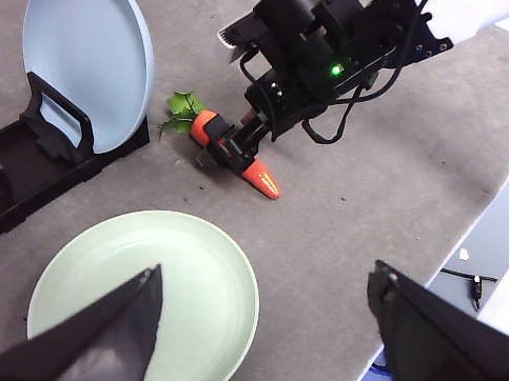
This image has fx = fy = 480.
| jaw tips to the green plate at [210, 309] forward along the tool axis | 0.264 meters |
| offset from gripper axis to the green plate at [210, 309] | left: 0.054 meters and down: 0.198 meters |
